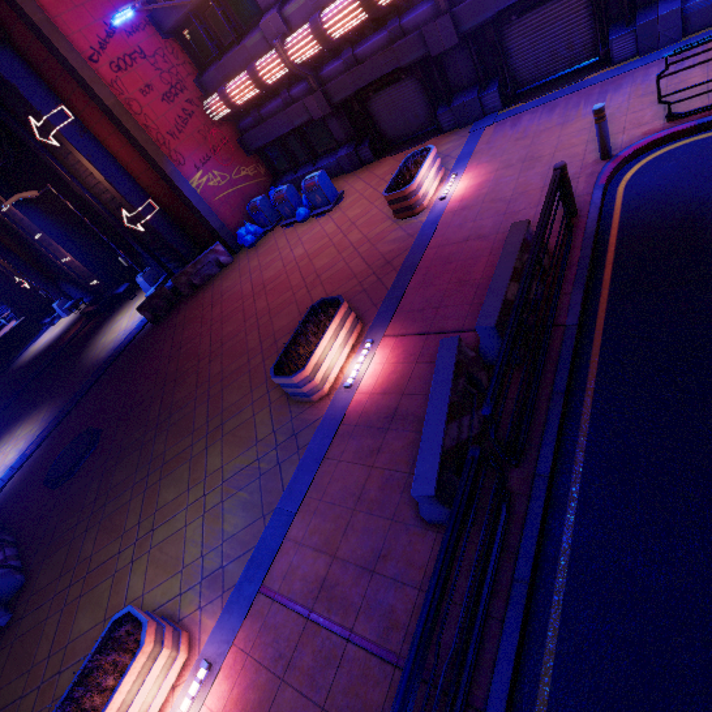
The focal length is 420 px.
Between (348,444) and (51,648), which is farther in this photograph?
(51,648)

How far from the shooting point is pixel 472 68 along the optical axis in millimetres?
12857

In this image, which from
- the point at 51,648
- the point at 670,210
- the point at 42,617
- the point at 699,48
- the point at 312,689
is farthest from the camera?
the point at 699,48

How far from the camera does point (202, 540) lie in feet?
24.4

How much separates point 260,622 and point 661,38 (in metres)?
15.1

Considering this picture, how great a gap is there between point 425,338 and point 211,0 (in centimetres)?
1461

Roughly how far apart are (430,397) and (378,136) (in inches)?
534

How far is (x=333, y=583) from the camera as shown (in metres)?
5.56

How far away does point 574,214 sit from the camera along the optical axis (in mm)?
7861

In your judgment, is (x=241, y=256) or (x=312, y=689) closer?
(x=312, y=689)

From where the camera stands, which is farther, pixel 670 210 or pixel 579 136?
pixel 579 136

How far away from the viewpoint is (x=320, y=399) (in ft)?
27.3

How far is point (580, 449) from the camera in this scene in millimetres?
5187

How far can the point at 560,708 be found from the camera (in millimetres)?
3745

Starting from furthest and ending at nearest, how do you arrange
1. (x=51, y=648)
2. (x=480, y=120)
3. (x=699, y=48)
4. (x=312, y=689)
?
(x=480, y=120), (x=699, y=48), (x=51, y=648), (x=312, y=689)

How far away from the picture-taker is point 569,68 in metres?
12.0

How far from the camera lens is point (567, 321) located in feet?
20.9

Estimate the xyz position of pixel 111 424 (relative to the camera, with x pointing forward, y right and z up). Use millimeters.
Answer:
(12979, -7511, -2125)

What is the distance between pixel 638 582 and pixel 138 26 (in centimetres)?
2066

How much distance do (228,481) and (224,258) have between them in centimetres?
1151

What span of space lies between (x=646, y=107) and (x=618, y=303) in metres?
5.79

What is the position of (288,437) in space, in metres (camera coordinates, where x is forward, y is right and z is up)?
(8.06, -1.29, -1.58)

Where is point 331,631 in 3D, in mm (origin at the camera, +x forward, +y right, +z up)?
(5143, -296, -3445)
